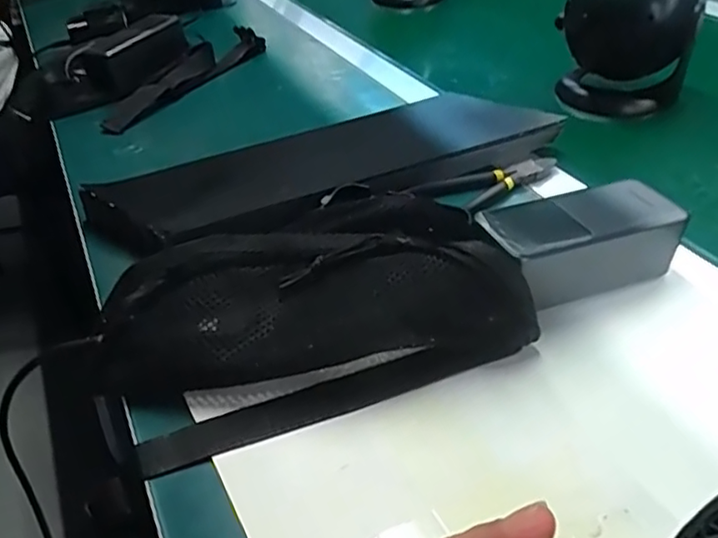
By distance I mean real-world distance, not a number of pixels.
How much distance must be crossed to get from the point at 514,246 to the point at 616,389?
0.10m

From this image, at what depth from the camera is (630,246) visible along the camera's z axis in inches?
15.44

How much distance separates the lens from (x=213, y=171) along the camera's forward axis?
1.687 ft

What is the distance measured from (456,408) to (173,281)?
18.0 centimetres

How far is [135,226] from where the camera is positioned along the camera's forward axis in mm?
464

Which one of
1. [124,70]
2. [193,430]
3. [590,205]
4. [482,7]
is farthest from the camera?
[482,7]

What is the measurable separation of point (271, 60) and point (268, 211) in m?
0.38

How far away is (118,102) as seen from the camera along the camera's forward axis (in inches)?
27.00

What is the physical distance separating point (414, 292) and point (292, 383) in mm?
90

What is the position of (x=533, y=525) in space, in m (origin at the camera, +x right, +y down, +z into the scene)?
(0.044, 0.065, 0.161)

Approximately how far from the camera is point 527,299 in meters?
0.37

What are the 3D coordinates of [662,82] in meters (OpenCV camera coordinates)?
(0.290, -0.179, 0.616)

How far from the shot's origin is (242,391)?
36.1 centimetres

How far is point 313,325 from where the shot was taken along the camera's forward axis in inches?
14.04

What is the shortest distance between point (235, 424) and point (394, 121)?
0.31 meters

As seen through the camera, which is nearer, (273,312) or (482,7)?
(273,312)

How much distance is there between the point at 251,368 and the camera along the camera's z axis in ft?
1.17

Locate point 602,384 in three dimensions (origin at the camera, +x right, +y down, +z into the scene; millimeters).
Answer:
(138, 66, 363)

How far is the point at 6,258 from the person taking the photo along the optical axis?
141.3 centimetres

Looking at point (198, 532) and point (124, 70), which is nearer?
point (198, 532)

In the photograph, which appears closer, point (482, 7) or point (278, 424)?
point (278, 424)

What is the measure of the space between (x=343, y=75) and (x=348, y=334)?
45.7 centimetres

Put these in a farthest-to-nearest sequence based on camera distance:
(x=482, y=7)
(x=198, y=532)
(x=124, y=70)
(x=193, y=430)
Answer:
(x=482, y=7)
(x=124, y=70)
(x=193, y=430)
(x=198, y=532)
